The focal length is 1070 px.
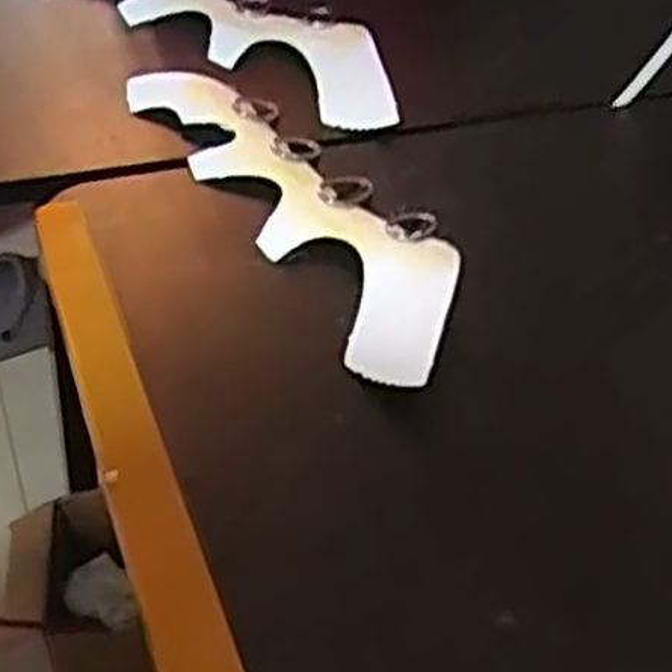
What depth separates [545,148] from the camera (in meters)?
0.583

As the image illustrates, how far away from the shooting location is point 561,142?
0.592 metres

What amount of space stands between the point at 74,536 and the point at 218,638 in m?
0.746

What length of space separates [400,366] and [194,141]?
0.179 m

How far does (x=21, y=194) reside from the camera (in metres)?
0.519

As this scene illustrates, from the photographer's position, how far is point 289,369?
0.466 meters

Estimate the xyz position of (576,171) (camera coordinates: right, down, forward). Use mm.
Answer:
(127, -87, 576)

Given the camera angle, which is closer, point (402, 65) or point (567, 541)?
point (567, 541)

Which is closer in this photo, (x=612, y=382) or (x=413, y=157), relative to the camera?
(x=612, y=382)

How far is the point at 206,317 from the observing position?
0.480m

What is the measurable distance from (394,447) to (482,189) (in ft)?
0.540

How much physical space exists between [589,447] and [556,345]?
5.4 centimetres

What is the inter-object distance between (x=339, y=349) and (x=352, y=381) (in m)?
0.016

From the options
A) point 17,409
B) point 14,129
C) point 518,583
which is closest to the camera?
point 518,583

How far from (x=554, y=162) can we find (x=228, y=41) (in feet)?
0.633

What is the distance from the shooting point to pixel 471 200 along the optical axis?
0.540 m

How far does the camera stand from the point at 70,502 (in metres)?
1.078

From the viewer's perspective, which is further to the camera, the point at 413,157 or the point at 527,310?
the point at 413,157

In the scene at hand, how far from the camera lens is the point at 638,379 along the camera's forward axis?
483 mm

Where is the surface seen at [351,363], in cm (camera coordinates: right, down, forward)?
(0.6, 1.2, 46.3)

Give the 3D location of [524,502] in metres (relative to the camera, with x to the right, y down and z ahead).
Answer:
(0.075, 0.066, 0.432)

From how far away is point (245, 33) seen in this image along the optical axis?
1.993ft

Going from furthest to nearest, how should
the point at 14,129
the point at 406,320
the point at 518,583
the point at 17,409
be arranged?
1. the point at 17,409
2. the point at 14,129
3. the point at 406,320
4. the point at 518,583
